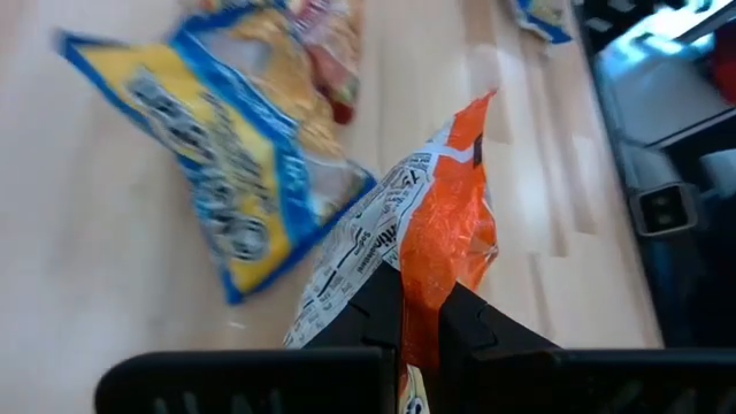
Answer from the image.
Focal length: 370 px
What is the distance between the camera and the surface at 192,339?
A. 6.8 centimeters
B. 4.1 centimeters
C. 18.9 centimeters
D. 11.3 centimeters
C.
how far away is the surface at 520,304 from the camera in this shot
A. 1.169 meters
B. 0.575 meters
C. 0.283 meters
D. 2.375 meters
C.
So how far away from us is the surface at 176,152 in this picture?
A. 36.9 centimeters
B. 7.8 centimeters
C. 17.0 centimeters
C.
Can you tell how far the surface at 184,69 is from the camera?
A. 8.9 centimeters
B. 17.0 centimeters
B.
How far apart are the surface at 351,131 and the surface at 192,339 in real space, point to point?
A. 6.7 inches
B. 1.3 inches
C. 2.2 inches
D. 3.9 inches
A.
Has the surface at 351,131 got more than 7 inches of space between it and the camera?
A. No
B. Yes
B.
